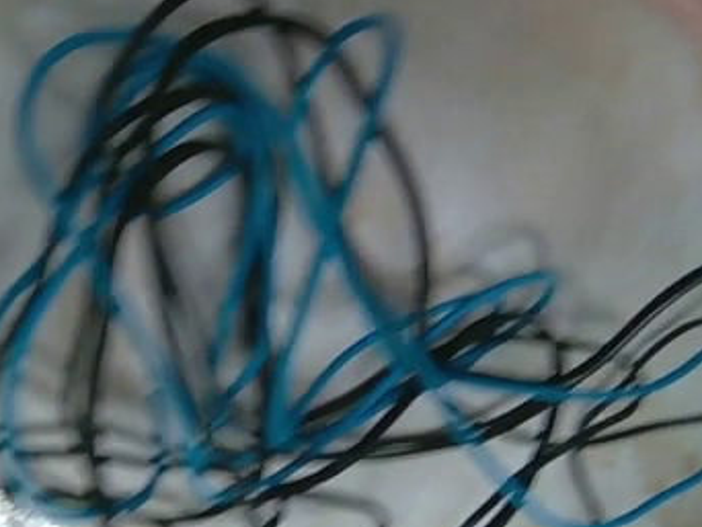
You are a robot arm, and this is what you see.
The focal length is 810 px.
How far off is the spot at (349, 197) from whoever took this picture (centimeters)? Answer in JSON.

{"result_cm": 14.8}

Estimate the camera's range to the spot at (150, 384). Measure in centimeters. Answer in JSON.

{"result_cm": 14.3}

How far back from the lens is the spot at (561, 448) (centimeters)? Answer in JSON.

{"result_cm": 19.7}

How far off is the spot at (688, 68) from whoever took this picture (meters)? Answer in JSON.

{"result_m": 0.174}

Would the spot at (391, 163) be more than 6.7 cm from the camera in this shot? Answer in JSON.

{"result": true}

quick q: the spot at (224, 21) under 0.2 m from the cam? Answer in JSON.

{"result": true}

